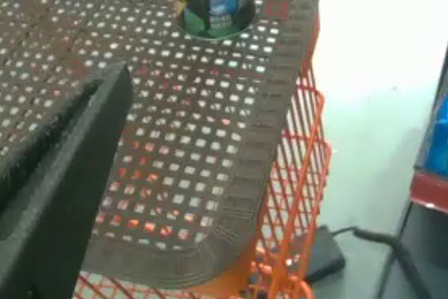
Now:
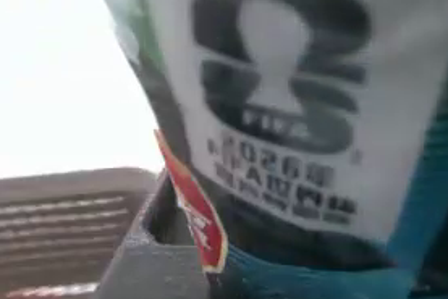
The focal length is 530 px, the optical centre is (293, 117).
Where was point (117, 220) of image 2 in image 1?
out of view
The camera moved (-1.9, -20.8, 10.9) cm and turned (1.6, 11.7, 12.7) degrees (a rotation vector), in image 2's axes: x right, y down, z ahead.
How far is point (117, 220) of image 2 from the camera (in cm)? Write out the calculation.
Same point in image 1: out of view, so can't triangulate
Depth by eye ≈ 33.2 cm
